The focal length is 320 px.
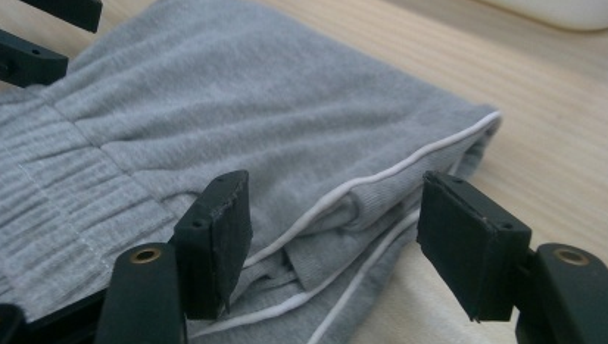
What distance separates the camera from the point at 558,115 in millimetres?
165

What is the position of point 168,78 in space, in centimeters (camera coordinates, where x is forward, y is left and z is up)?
(16.8, 7.1, 4.9)

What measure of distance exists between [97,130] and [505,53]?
0.229 meters

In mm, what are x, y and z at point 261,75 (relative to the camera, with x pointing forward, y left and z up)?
(166, 22, 50)

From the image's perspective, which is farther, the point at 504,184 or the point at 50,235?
the point at 504,184

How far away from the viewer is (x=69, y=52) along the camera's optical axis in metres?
0.226

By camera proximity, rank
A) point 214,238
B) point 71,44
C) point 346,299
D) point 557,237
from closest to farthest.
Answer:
point 214,238 → point 346,299 → point 557,237 → point 71,44

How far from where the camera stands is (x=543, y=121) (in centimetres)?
16.4

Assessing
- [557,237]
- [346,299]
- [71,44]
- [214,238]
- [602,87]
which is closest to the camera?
[214,238]

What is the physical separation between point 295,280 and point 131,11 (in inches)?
9.91

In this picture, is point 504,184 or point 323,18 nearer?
point 504,184

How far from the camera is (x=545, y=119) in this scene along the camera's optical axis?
0.164 metres

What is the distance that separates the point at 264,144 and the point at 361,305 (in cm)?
7.6

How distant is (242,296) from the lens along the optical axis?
10.1cm

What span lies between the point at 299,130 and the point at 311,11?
0.415 feet

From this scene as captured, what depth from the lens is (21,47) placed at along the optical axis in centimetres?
14.8

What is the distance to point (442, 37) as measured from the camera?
20.3 centimetres

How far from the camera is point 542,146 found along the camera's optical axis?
15.6cm

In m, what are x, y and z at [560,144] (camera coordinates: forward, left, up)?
(0.156, -0.126, 0.013)

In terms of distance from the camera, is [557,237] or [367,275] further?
[557,237]

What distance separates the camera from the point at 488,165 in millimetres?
153

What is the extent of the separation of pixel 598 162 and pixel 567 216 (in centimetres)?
3.7

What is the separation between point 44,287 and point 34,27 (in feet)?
0.797
